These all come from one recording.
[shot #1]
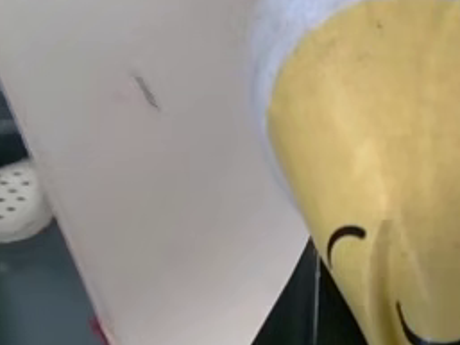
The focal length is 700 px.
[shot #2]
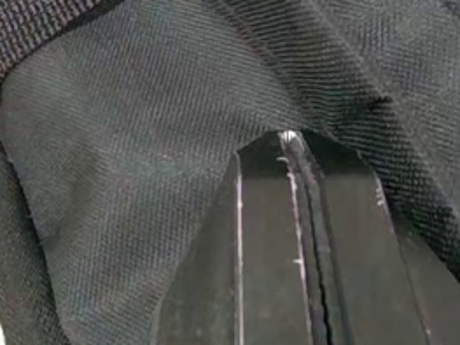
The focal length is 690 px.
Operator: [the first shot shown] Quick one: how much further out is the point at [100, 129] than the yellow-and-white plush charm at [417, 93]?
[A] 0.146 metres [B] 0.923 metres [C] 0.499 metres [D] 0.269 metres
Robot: A
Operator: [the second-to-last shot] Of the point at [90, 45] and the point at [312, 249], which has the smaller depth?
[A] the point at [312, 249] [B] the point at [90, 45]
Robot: A
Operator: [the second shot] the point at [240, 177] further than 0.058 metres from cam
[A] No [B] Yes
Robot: B
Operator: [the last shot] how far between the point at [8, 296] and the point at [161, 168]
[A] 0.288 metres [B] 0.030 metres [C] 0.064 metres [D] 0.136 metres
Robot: B
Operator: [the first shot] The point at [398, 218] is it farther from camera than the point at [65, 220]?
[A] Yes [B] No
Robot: B
